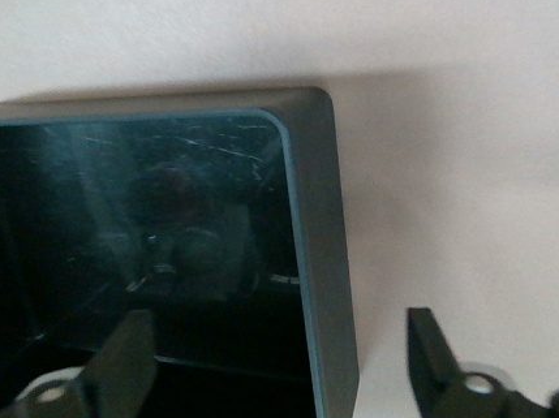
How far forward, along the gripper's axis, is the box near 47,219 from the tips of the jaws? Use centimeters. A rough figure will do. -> 23 cm
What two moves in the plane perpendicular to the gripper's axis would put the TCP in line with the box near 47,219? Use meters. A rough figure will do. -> left: 0.20 m, down: 0.03 m
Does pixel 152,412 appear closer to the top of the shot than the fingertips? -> no
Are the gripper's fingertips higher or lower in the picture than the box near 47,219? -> lower
